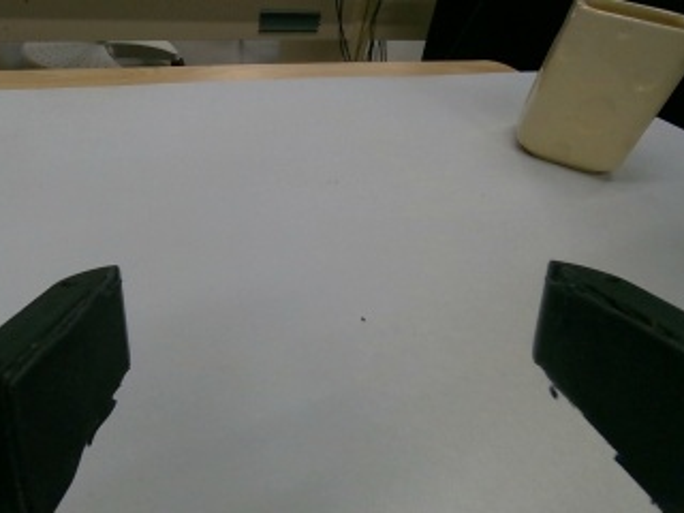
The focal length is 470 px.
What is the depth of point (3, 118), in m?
0.320
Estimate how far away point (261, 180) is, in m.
0.302
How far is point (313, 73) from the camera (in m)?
0.514
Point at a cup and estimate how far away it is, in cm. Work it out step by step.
Pixel: (608, 86)
Opposite edges: (547, 52), (657, 110)
Size in pixels = √((657 − 547)² + (110 − 52)²) = 124 px
Physical size ≈ 8.6 cm
Distance from the camera = focal length × physical size / size in pixels = 470 × 8.6 / 124 = 32.6 cm
